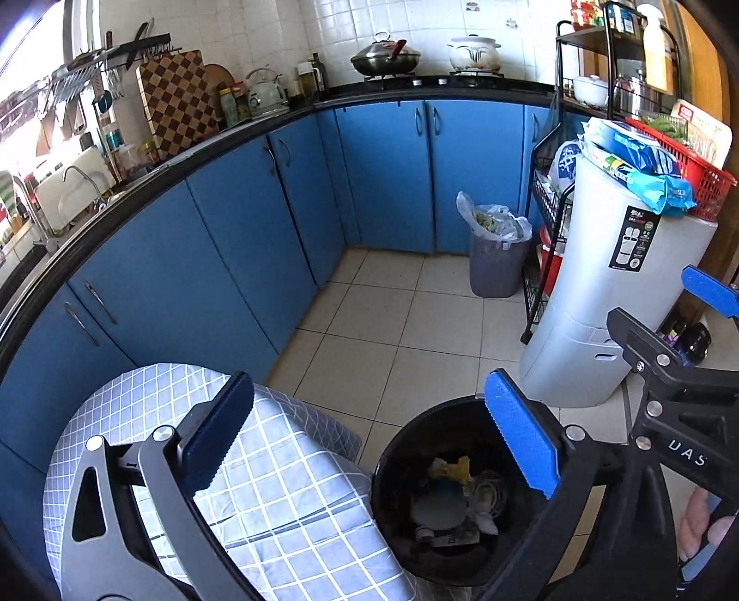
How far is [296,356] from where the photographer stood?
41.58 inches

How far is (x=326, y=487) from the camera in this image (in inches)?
7.64

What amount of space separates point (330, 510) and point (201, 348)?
0.65 meters

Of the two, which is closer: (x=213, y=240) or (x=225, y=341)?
(x=213, y=240)

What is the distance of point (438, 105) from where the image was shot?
0.87 metres

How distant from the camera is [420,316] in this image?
112.2 cm

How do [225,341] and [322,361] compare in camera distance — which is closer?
[225,341]

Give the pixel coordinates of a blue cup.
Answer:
[438, 506]

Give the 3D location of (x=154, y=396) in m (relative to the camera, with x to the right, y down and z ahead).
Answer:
(-0.274, 0.127, 0.274)

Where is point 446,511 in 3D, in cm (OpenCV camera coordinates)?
(12.3, 33.3, 34.2)

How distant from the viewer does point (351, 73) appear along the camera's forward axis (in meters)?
1.25

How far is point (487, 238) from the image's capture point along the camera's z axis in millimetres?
934

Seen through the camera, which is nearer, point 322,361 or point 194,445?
point 194,445

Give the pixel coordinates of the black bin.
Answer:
[462, 499]

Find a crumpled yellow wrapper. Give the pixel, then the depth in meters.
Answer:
(450, 467), 0.423 meters

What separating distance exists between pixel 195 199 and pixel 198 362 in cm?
42.7

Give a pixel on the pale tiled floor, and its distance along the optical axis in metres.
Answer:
(401, 324), 1.104 metres

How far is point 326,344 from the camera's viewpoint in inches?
42.75

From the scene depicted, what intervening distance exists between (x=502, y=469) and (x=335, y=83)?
72.55 inches

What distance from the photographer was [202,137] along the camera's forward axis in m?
0.90

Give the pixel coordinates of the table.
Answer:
(259, 489)

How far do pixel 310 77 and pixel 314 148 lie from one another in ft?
1.85
